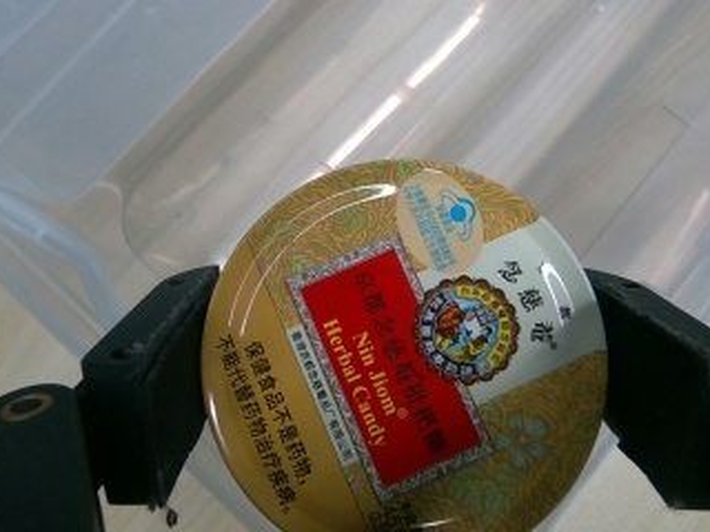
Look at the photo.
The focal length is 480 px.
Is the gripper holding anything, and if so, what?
Yes, it is holding a round tin of herbal candy.
What's the distance from my viewpoint to point (538, 244)?
0.081m
What's the extra depth of point (118, 220) beyond point (38, 404)?
0.155m
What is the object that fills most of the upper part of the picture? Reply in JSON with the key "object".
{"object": "clear plastic container"}
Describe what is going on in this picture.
A round, mostly gold tin of Nin Jiom Herbal Candy is held between two black gripper fingers. Behind it is a clear plastic container, with a pale surface visible beneath.
hey which is further back, point (622, 404) or point (276, 45)
point (276, 45)
